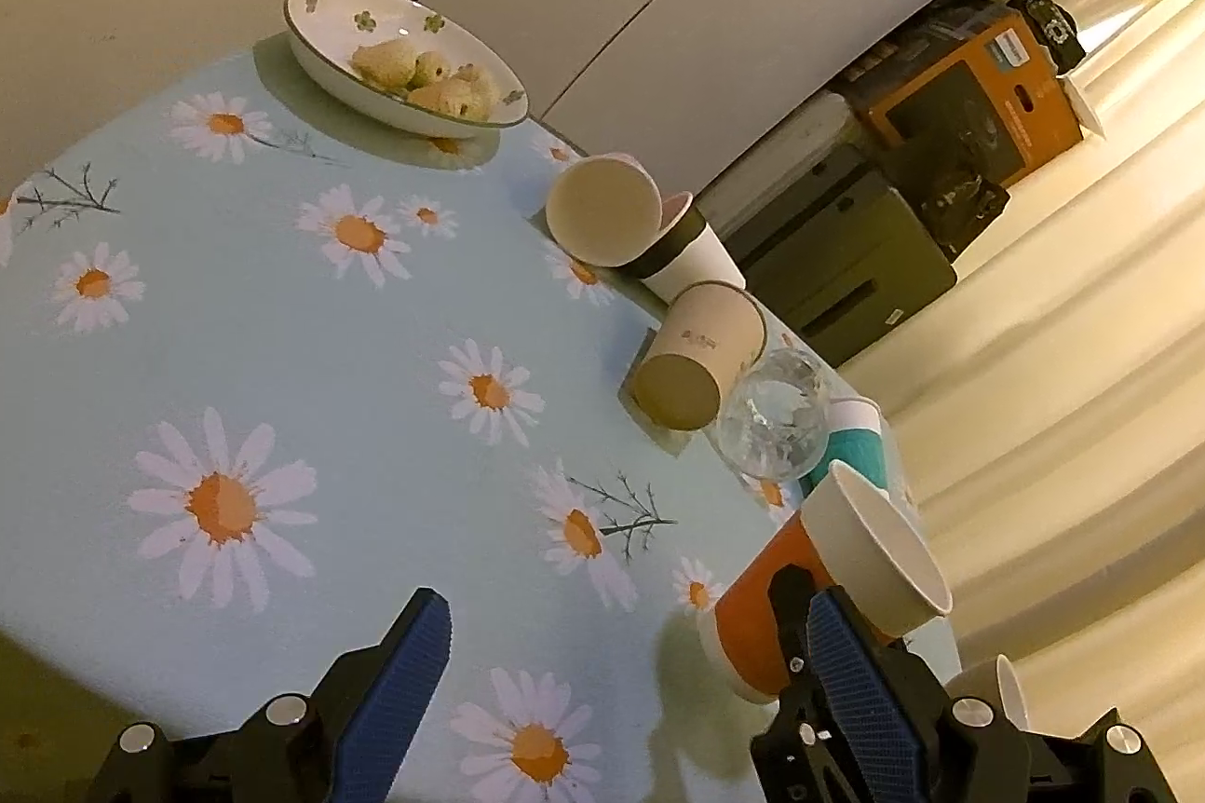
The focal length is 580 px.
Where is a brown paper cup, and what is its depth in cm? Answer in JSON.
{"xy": [710, 335], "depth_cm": 32.2}
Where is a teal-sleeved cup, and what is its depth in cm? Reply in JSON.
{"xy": [855, 441], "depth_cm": 41.6}
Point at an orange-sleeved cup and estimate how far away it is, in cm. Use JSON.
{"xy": [855, 541], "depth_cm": 19.4}
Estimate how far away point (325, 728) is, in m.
0.071
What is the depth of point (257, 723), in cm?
6.7
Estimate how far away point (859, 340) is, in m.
1.378
